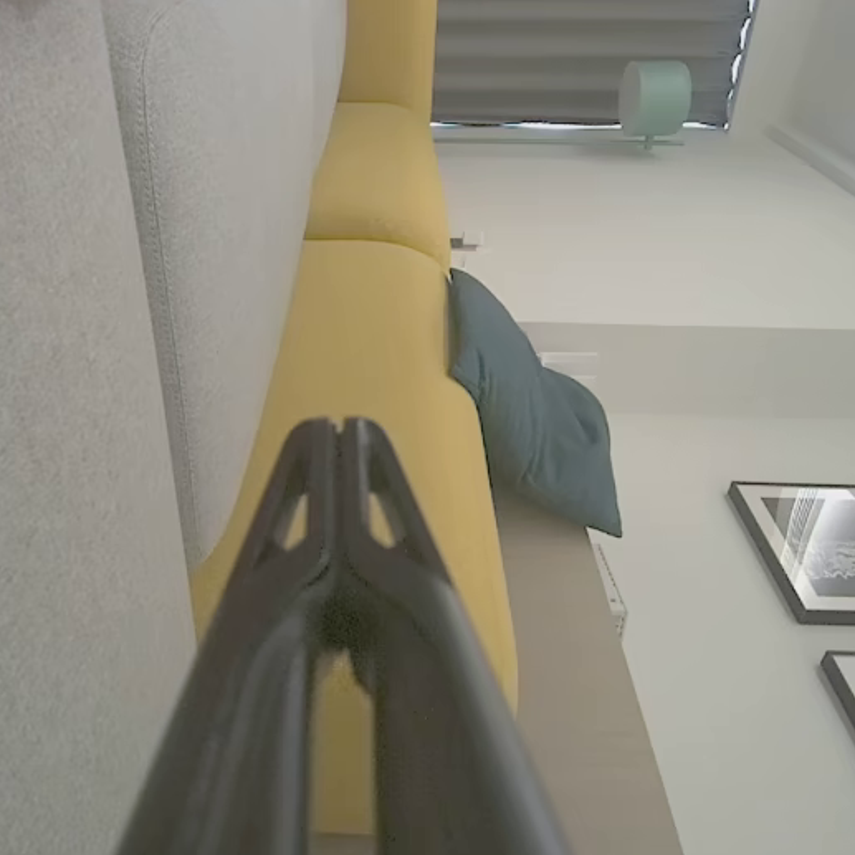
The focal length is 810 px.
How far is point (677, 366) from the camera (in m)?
2.14
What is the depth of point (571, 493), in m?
1.42
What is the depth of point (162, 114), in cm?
59.4
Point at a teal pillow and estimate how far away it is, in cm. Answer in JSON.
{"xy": [541, 414], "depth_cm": 142.6}
